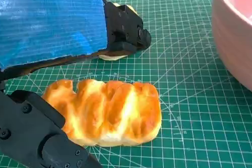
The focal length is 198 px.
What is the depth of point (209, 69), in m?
0.229
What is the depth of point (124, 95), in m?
0.166
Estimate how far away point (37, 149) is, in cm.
8.3
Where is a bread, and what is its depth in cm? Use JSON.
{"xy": [104, 112], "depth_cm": 16.3}
